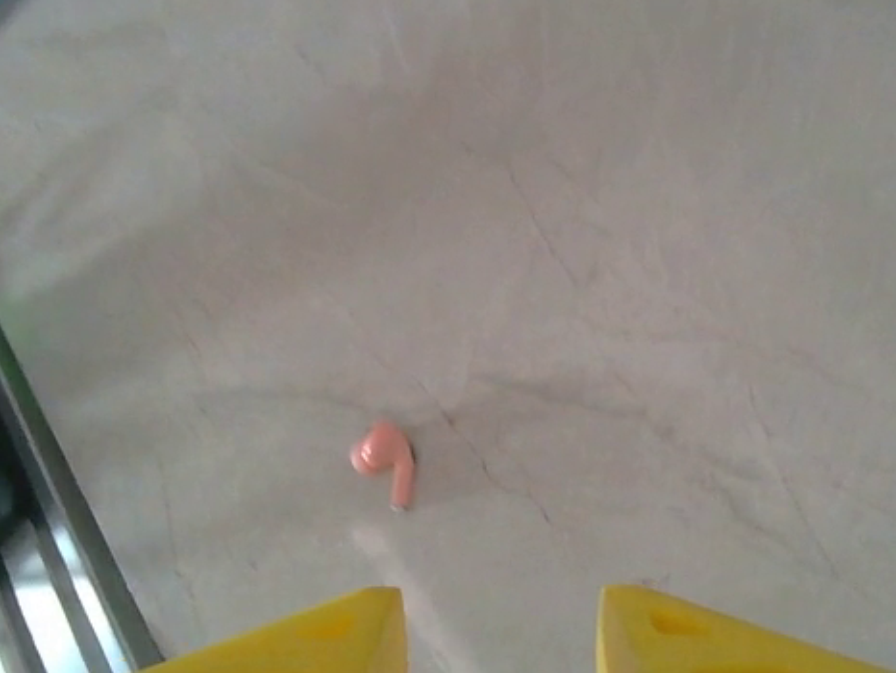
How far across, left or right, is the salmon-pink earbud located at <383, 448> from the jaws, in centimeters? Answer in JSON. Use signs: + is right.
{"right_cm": -3.9}

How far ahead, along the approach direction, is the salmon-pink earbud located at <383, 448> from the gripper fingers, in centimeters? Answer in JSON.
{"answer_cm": 15.9}

